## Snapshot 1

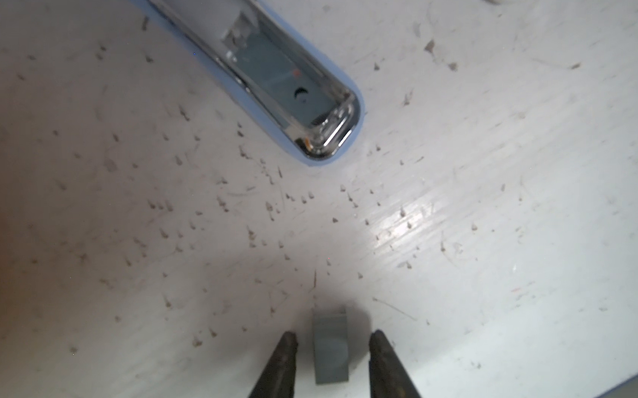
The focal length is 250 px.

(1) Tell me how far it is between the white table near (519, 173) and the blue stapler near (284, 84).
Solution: 87mm.
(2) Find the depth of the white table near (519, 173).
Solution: 89mm.
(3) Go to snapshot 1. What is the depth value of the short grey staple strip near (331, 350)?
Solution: 93mm.
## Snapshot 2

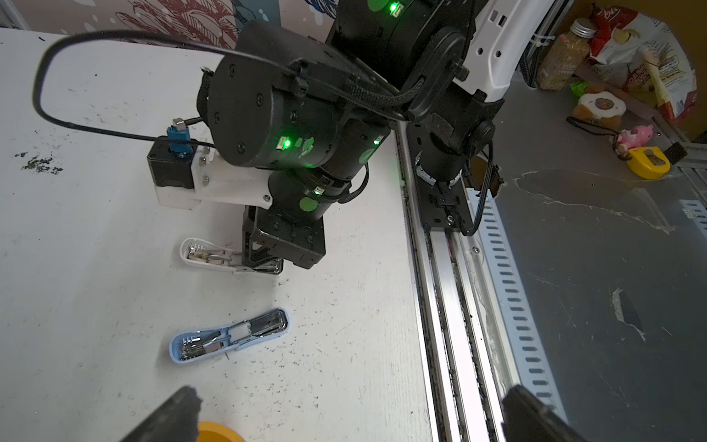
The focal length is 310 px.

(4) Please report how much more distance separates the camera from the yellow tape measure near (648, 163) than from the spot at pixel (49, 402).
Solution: 251mm.
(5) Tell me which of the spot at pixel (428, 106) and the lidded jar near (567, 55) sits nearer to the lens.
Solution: The spot at pixel (428, 106).
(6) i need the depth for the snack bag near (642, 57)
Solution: 559mm.
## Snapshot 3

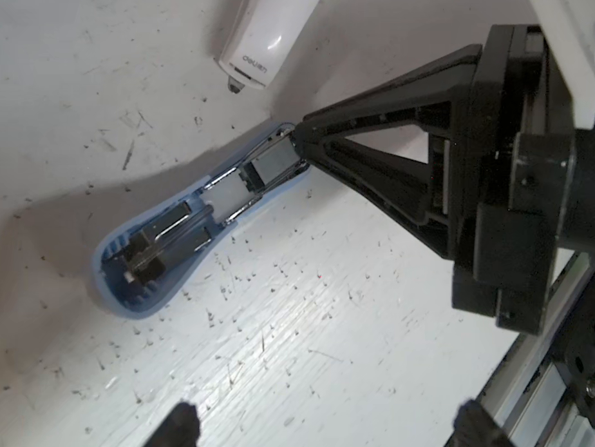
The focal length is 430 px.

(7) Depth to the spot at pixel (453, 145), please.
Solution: 131mm.
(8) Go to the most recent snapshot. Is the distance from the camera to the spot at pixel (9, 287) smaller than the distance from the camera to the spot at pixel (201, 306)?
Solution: Yes.
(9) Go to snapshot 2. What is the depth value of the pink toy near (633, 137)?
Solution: 550mm.
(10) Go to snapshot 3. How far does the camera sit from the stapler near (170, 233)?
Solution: 166mm.
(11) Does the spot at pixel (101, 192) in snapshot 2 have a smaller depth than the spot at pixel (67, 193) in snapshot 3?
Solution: No.
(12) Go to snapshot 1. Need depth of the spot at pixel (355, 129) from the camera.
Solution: 81mm.
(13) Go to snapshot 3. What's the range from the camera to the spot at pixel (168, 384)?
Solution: 183mm.
